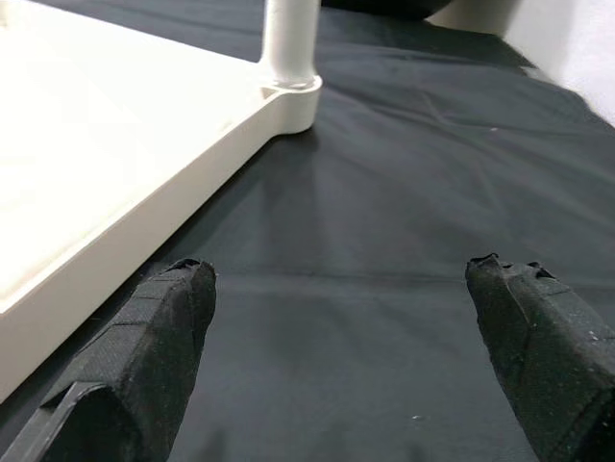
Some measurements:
Operator: Compute the depth of the spot at 312,20 in camera coordinates. (Unit: centimetres)
Robot: 27.3
Operator: Compute the depth of the spot at 544,199 in camera coordinates. (Unit: centimetres)
Robot: 29.1
Operator: Compute the depth of the spot at 455,412 in camera coordinates. (Unit: centimetres)
Robot: 16.0
